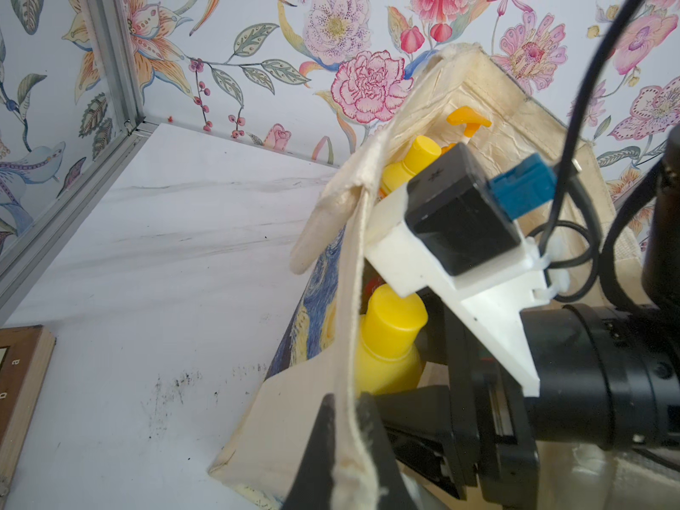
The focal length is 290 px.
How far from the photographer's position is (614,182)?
28.55 inches

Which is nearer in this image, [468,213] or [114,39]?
[468,213]

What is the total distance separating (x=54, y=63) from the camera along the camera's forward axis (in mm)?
397

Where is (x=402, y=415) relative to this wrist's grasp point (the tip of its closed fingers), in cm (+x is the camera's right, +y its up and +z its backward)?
(2.4, -1.7, -2.9)

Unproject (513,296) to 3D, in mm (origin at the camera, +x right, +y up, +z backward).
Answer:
(69, -15, -111)

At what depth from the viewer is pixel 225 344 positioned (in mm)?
343

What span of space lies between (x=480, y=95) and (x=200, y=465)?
1.381ft

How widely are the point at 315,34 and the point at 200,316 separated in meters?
0.47

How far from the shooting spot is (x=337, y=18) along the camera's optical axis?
18.72 inches

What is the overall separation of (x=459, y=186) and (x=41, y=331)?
372 millimetres

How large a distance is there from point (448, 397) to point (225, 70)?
1.996 feet

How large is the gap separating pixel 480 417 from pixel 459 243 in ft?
0.22

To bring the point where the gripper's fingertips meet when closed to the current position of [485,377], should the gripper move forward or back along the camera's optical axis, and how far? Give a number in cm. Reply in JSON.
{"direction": "forward", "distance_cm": 2.1}

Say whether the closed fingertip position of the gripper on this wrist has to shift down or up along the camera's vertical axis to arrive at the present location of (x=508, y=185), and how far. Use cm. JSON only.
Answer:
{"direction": "up", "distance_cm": 6.8}

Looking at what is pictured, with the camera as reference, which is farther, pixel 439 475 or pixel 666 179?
pixel 439 475

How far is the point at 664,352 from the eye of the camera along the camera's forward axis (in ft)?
0.35

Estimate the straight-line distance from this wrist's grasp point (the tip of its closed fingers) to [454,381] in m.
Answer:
0.05

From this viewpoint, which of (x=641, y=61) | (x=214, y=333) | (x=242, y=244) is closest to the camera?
(x=214, y=333)

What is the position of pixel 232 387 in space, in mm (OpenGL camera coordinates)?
(-116, -134, -318)

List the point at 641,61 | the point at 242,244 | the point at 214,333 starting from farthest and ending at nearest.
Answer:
the point at 641,61
the point at 242,244
the point at 214,333

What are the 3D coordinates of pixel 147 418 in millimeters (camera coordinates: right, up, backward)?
(-183, -145, -282)

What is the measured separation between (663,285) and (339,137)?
0.59 m

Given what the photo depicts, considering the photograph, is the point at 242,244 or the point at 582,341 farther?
the point at 242,244

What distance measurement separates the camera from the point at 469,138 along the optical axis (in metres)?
0.28

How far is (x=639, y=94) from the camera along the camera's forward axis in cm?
57.3

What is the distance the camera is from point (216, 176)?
507 millimetres

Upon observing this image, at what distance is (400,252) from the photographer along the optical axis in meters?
0.09
